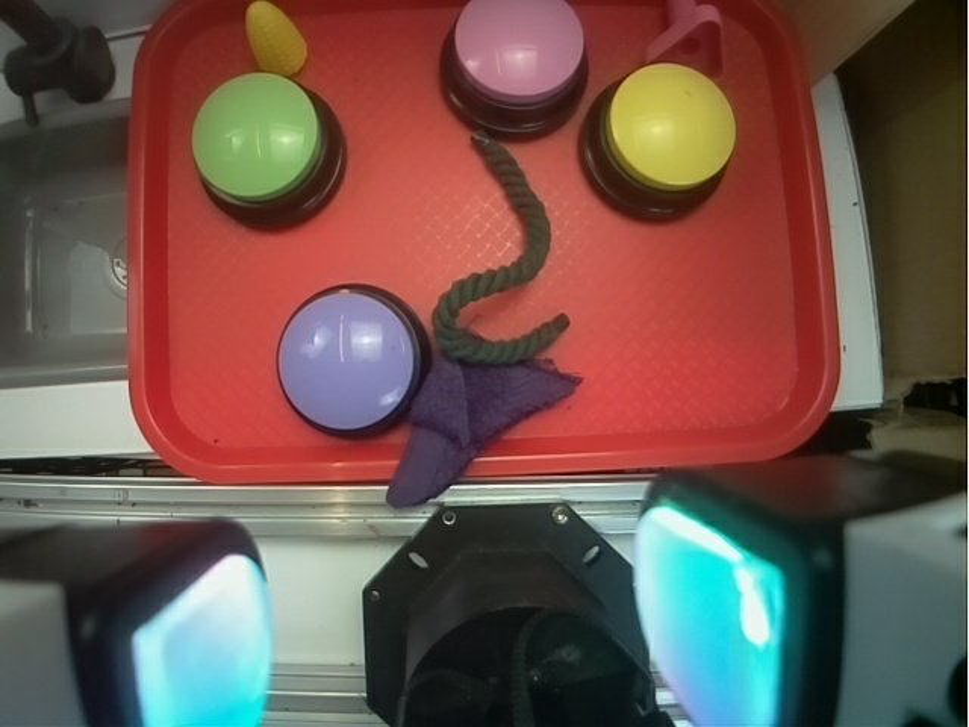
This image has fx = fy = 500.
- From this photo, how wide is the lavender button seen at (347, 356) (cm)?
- Around 7.5 cm, I'd say.
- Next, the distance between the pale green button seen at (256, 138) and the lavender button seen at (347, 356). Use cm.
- approx 12.3 cm
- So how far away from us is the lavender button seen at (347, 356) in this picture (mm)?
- Depth: 253 mm.
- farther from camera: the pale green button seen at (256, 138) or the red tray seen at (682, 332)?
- The red tray.
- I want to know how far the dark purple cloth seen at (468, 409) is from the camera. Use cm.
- Around 26.4 cm.
